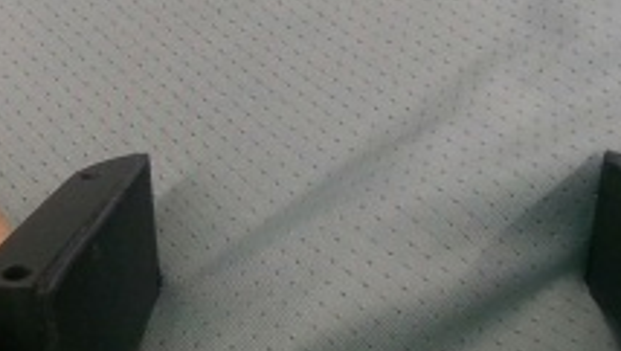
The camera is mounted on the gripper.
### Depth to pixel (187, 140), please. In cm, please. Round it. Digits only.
10

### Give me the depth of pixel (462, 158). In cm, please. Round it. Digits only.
10

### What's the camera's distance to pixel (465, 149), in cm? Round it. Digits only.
10

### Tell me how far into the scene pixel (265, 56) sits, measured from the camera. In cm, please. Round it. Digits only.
11

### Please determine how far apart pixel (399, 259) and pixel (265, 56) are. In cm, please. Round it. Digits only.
4

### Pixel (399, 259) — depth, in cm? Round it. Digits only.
9

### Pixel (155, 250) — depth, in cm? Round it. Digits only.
9

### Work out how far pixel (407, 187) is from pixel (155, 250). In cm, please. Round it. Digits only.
4

